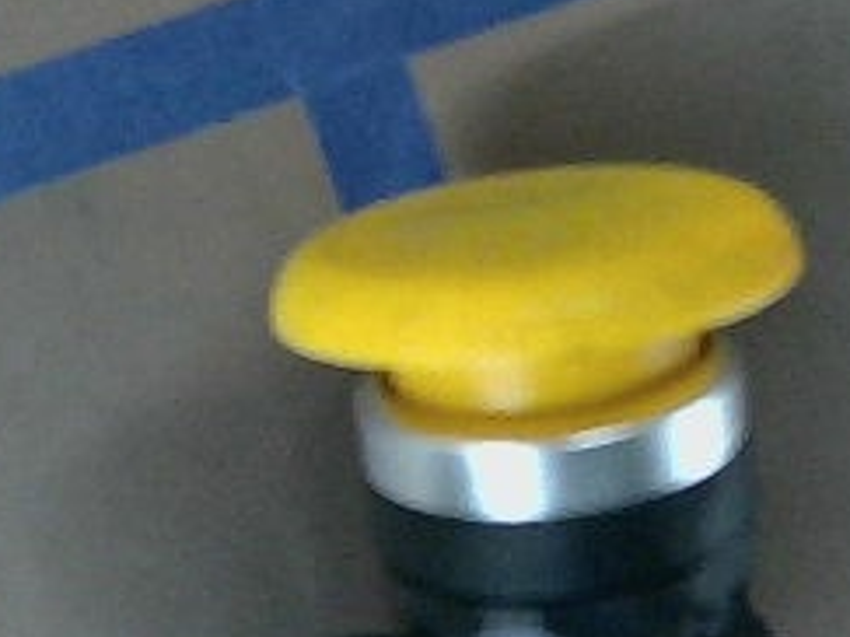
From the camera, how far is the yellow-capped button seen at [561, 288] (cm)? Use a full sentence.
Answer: From the lens, the yellow-capped button seen at [561, 288] is about 12.1 cm away.
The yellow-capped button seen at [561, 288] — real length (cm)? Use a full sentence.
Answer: End to end, the yellow-capped button seen at [561, 288] spans about 4.2 cm.
